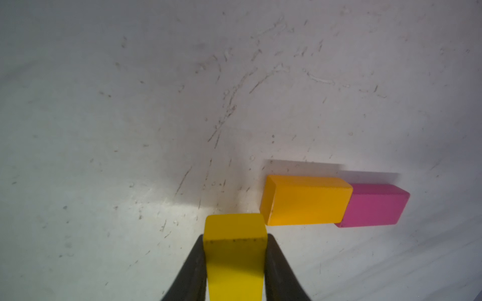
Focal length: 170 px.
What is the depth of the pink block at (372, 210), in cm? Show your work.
Physical size ≈ 3.1 cm
Endpoints: (372, 184), (372, 225)
Size in pixels = 225 - 184 = 41 px
Distance = focal length * physical size / size in pixels = 170 * 3.1 / 41 = 12.9 cm
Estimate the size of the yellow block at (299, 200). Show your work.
Physical size ≈ 6.2 cm
Endpoints: (261, 199), (347, 203)
Size in pixels = sqrt((347 - 261)^2 + (203 - 199)^2) = 86 px
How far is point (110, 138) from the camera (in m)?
0.088
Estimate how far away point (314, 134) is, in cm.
11.4
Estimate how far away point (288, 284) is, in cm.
6.2
